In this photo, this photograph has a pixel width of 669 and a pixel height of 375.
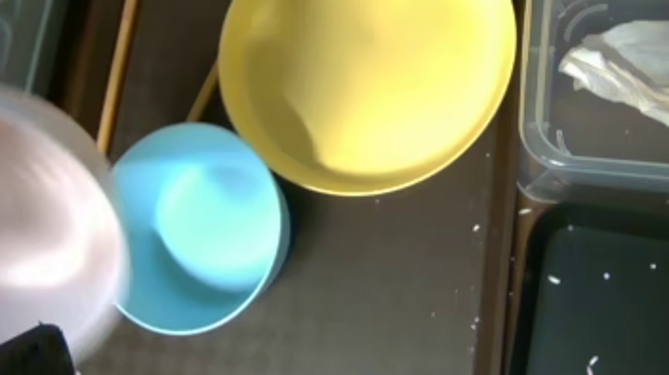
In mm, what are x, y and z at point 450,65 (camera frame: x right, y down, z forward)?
(72, -75, 373)

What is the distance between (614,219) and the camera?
33.2 cm

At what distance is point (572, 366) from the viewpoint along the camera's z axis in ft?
1.082

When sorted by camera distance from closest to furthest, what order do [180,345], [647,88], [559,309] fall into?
[647,88] → [559,309] → [180,345]

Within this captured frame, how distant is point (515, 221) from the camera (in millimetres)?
349

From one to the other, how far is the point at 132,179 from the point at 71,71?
12.3cm

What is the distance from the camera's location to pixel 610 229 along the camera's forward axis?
1.095ft

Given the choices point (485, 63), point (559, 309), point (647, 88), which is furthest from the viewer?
point (485, 63)

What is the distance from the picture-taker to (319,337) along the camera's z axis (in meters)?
0.373

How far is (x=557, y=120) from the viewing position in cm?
34.5

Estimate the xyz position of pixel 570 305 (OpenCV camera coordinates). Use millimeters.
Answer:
(130, 65, 335)

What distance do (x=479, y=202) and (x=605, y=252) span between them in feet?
0.241

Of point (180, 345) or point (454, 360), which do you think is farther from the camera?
point (180, 345)

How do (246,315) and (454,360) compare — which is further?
(246,315)

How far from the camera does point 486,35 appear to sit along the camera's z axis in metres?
0.367

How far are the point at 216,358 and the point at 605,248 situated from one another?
239 mm

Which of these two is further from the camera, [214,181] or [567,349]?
[214,181]

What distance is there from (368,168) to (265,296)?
0.330 ft

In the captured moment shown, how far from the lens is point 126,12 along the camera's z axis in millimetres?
442

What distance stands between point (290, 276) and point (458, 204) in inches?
4.37

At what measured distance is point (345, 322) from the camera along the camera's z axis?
37.0 cm

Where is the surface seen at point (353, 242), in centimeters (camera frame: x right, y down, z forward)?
(1.2, 3.3, 37.5)

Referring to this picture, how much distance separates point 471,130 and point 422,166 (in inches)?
1.42
